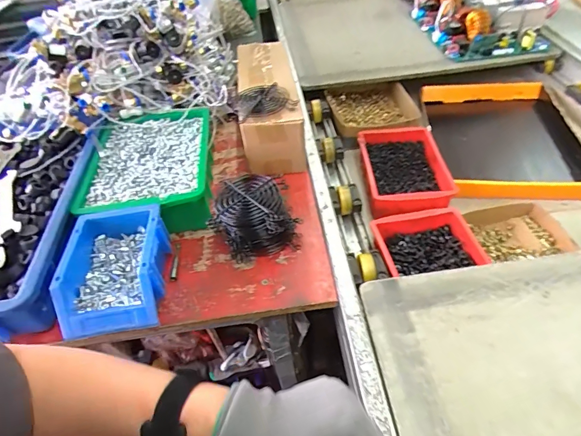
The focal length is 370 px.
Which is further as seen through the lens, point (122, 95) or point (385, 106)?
point (385, 106)

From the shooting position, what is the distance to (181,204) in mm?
506

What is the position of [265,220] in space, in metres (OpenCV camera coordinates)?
(-0.031, 0.003, 0.466)

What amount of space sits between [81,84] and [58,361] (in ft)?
1.670

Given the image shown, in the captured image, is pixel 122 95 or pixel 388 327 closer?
pixel 388 327

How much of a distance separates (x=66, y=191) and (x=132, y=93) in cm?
21.4

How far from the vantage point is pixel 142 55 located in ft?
2.205

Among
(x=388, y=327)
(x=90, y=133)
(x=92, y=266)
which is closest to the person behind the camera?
(x=388, y=327)

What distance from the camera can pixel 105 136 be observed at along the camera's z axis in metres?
0.630

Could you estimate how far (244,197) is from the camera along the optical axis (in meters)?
0.487

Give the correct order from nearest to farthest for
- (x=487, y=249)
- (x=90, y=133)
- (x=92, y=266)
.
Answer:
(x=92, y=266), (x=487, y=249), (x=90, y=133)

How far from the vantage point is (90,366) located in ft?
1.016

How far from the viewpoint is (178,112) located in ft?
2.125

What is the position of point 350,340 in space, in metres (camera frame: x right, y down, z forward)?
(0.066, 0.134, 0.399)

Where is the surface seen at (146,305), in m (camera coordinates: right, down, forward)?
(-0.162, 0.099, 0.418)

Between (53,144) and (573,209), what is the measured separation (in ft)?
2.833

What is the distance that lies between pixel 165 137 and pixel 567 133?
0.739 metres

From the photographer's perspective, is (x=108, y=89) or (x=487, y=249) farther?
(x=108, y=89)

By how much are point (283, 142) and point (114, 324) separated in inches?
13.47

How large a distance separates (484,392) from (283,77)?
640 mm

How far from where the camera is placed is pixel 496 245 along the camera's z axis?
21.42 inches

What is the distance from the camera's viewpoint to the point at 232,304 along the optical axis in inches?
17.80

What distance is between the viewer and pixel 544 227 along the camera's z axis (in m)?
0.549
